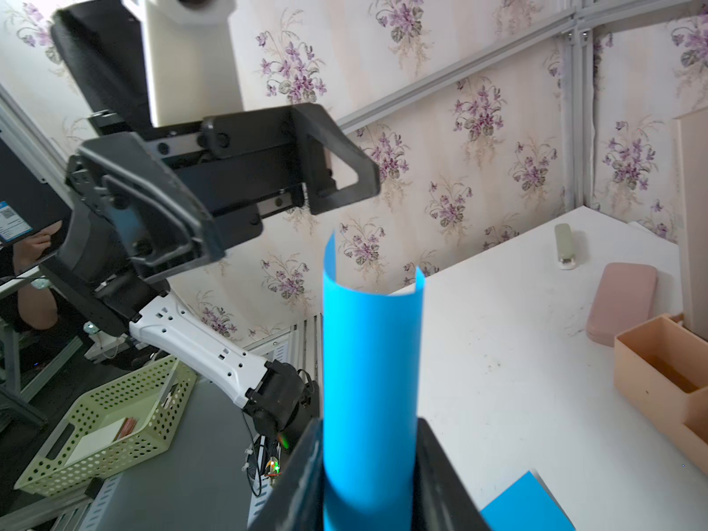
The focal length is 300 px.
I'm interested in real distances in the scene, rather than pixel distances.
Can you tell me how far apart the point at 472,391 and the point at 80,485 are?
2.634 feet

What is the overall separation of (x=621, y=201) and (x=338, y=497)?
0.850m

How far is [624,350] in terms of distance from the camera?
347 mm

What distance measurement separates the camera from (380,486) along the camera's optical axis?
7.0 centimetres

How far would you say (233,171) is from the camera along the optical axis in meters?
0.169

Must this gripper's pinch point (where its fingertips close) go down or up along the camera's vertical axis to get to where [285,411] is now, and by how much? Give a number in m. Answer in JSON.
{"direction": "down", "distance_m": 0.157}

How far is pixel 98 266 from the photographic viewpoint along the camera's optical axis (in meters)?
0.370

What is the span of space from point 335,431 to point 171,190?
0.107 m

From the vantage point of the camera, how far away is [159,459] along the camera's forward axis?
623 millimetres

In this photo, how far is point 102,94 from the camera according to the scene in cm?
17.7

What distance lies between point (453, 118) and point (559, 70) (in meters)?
0.246

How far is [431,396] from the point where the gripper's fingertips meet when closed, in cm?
44.6

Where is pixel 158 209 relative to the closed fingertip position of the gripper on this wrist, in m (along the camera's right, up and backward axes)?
(-0.085, 0.072, -0.032)

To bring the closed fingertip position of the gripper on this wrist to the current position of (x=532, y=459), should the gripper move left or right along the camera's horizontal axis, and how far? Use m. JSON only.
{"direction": "right", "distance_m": 0.224}

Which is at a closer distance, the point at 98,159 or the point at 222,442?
the point at 98,159

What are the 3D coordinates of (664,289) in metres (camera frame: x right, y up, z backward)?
(0.510, -0.037, -0.472)

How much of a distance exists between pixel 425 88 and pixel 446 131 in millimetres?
106

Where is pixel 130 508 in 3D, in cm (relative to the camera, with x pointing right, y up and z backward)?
(-40.8, -41.4, -55.9)

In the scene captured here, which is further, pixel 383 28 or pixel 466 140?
pixel 466 140

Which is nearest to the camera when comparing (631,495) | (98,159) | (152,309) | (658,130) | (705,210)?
(98,159)

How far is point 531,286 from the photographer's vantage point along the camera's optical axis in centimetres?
59.0

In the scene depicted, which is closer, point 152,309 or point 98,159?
point 98,159

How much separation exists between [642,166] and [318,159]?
2.382 feet

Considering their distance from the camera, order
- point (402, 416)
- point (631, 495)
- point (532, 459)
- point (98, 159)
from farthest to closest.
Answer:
point (532, 459) > point (631, 495) > point (98, 159) > point (402, 416)

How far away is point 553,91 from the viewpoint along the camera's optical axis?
648 millimetres

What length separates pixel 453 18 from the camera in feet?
1.855

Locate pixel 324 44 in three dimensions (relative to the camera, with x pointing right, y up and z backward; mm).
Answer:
(-55, 384, -555)
